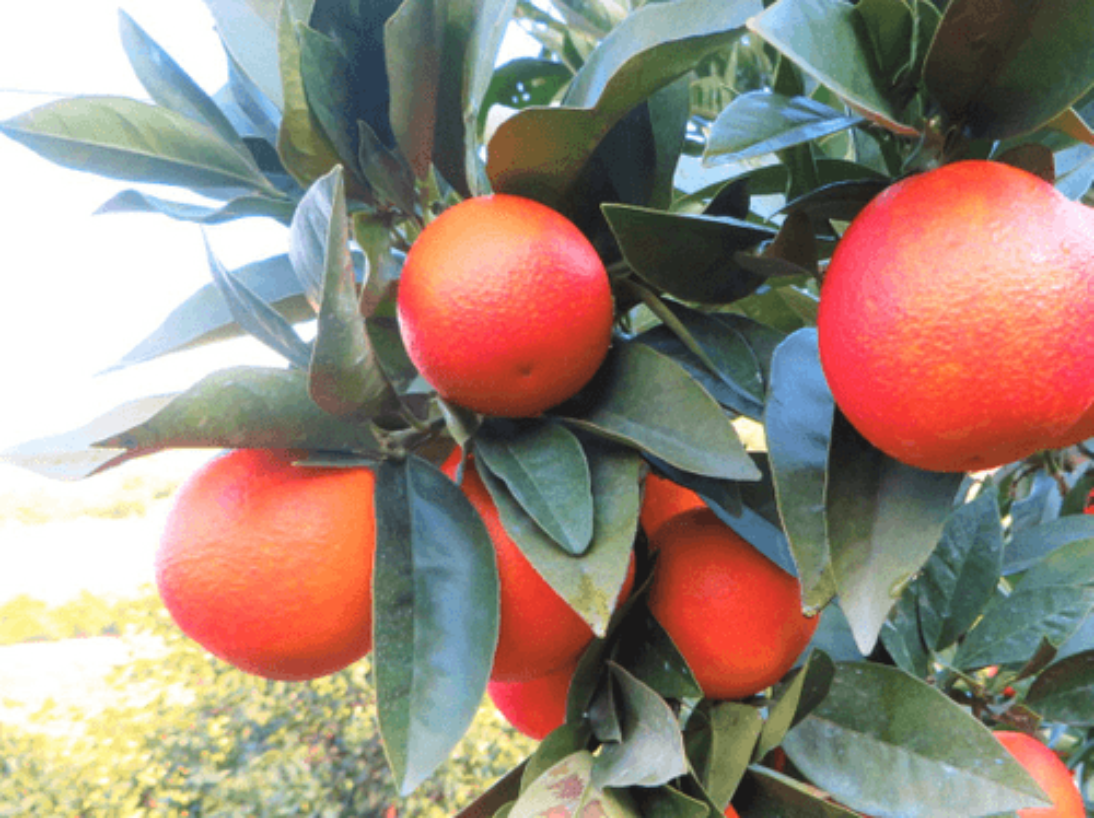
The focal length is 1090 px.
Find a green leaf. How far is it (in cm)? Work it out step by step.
Pixel: (427, 615)
Edge pixels: (427, 777), (432, 466)
Size in the image = √((432 − 427)² + (777 − 466)²) = 311 px
Actual size ≈ 9.1 cm
Depth = focal length × actual size / size in the image = 1090 × 9.1 / 311 = 31.9 cm
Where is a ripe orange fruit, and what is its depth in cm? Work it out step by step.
Pixel: (272, 563)
Edge pixels: (211, 462), (335, 670)
Size in the image = √((335 − 211)² + (670 − 462)²) = 242 px
Actual size ≈ 7.5 cm
Depth = focal length × actual size / size in the image = 1090 × 7.5 / 242 = 33.8 cm
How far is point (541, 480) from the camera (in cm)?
32.6
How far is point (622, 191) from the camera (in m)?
0.364
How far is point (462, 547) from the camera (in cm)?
33.3
